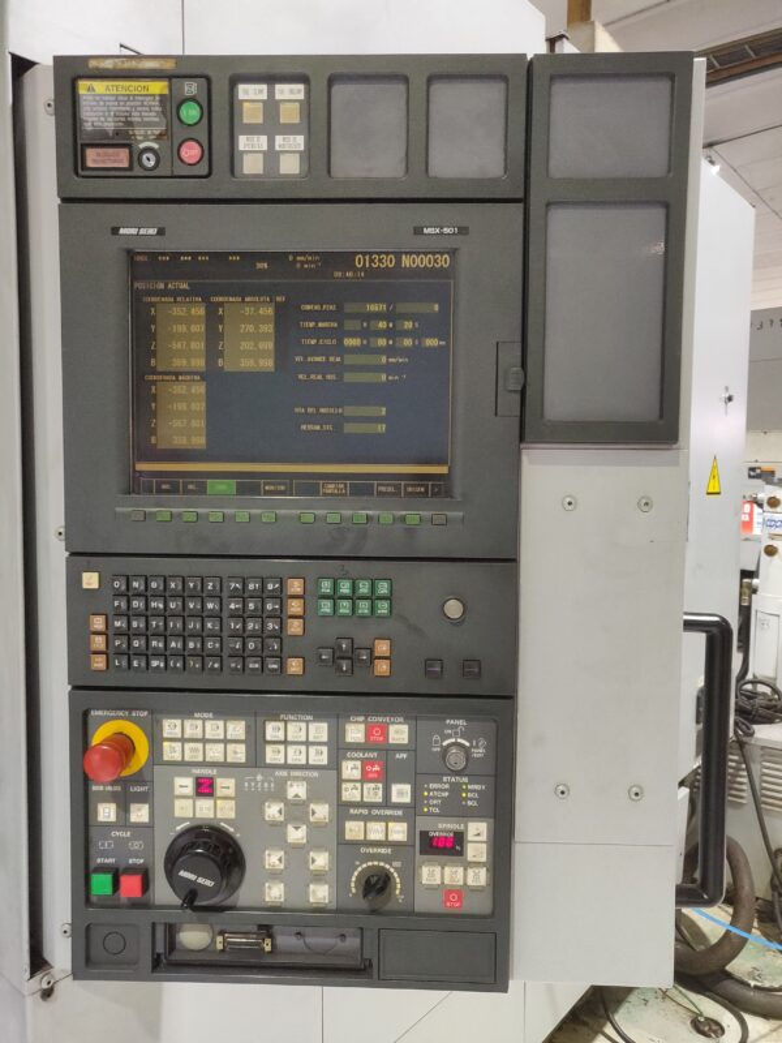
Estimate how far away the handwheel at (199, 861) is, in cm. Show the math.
Edge pixels: (204, 825), (204, 907)
Real span ≈ 7.3 cm
Apparent span = 907 - 825 = 82 px
Focal length ≈ 750 px
Depth = focal length × real span / apparent span = 750 × 7.3 / 82 = 66.8 cm
